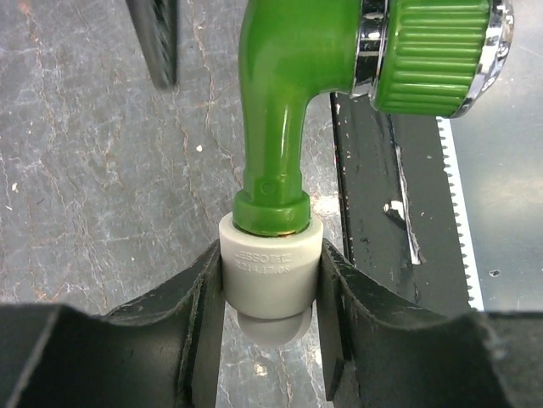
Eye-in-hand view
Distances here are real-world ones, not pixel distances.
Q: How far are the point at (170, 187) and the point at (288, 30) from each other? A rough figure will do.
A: 29 cm
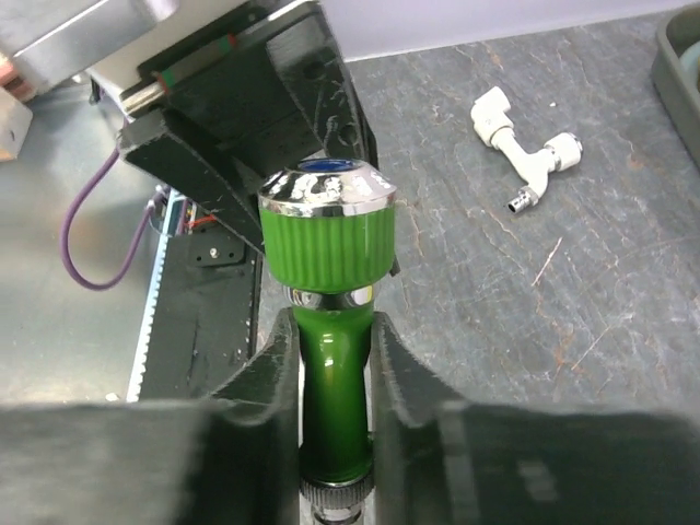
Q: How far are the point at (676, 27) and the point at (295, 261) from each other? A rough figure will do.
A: 63 cm
